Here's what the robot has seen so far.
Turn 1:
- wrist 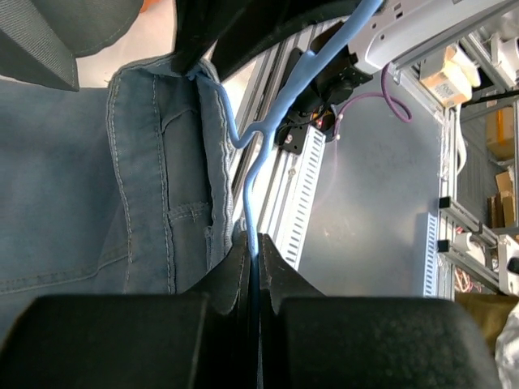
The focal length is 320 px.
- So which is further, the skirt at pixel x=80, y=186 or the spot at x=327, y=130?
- the spot at x=327, y=130
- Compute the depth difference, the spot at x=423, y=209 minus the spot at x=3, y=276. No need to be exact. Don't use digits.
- forty-three centimetres
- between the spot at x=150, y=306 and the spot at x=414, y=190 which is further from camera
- the spot at x=414, y=190
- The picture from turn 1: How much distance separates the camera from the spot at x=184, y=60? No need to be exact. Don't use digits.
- nineteen centimetres
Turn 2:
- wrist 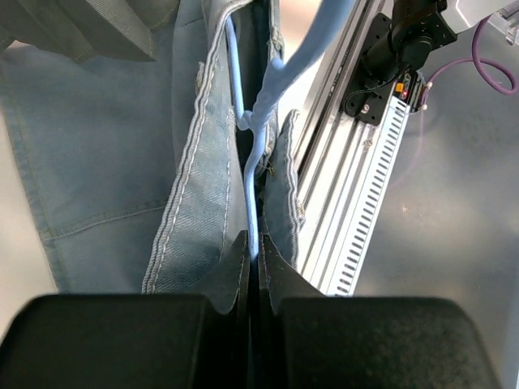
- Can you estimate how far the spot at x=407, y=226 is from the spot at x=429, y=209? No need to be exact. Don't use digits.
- six centimetres
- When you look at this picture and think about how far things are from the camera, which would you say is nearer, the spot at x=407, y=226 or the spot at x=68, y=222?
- the spot at x=68, y=222
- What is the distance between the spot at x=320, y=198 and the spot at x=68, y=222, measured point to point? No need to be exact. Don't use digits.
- thirty-two centimetres
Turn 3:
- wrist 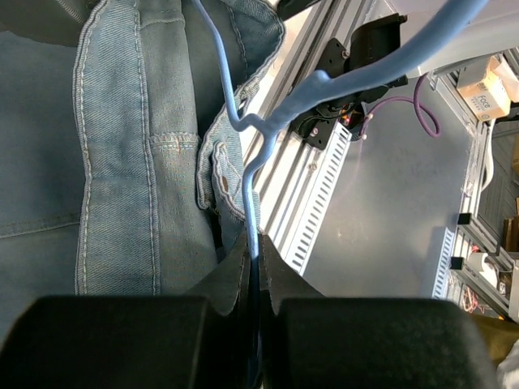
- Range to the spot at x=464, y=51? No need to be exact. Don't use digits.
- thirty-six centimetres
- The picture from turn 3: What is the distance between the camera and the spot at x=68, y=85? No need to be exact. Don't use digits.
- thirty-two centimetres
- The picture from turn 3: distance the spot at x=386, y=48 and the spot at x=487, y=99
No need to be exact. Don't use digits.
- fifty-seven centimetres
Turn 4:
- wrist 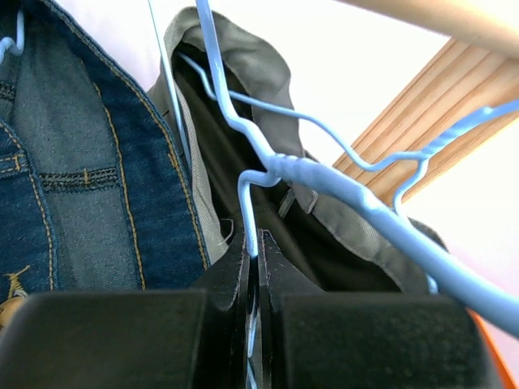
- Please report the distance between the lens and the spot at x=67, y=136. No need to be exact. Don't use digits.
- nineteen centimetres
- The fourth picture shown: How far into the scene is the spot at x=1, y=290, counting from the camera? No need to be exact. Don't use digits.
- sixteen centimetres
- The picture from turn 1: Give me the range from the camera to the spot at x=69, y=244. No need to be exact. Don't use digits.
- thirty-two centimetres
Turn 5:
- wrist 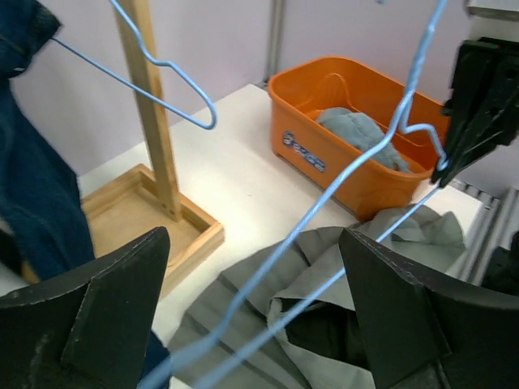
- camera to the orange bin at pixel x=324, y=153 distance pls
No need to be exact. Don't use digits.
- sixty-one centimetres
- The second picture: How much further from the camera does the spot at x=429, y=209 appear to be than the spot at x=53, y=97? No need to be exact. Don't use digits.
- fifteen centimetres
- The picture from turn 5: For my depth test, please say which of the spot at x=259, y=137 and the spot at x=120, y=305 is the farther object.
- the spot at x=259, y=137
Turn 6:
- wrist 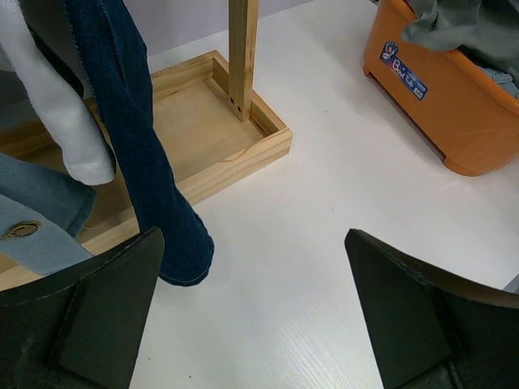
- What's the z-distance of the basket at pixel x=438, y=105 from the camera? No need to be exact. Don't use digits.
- fifty centimetres
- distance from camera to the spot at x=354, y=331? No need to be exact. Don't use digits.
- forty-one centimetres
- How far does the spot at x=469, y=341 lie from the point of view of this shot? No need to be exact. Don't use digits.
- six centimetres
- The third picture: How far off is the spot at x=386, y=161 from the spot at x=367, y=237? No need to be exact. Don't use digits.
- sixteen centimetres
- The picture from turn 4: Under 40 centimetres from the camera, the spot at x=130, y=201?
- yes
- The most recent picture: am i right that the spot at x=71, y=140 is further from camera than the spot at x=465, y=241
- no
